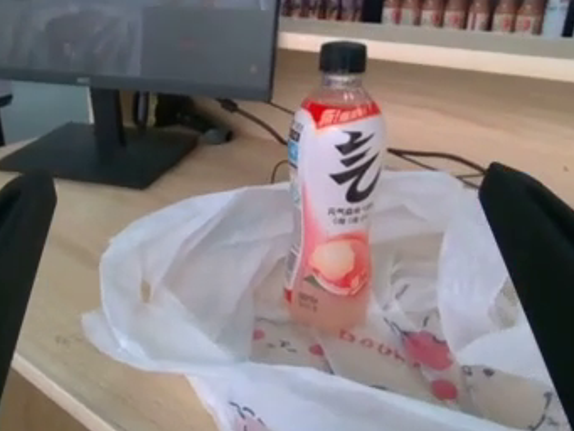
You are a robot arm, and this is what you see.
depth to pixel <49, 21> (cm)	68.8
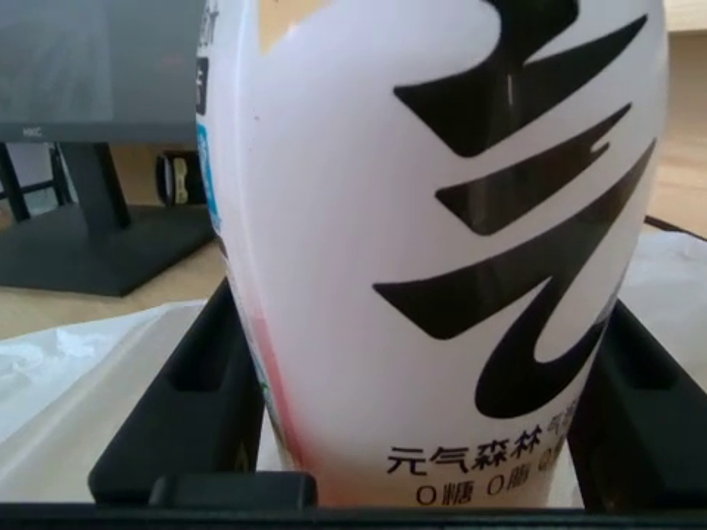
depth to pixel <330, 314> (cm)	6.3
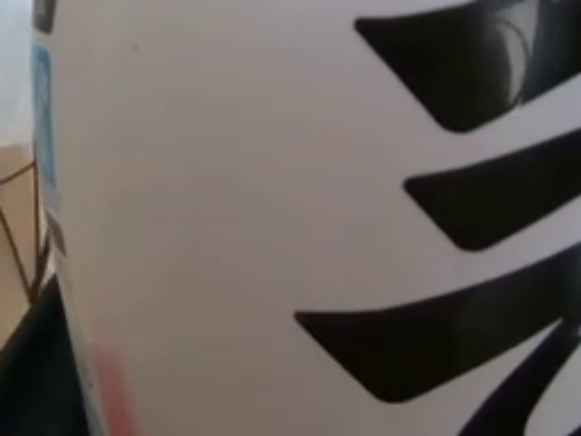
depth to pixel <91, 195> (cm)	6.2
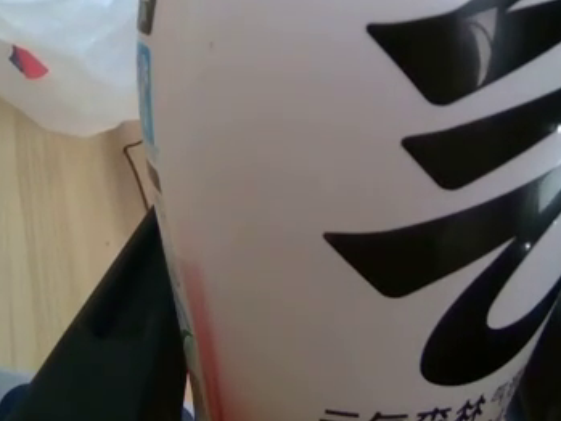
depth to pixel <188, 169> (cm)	6.3
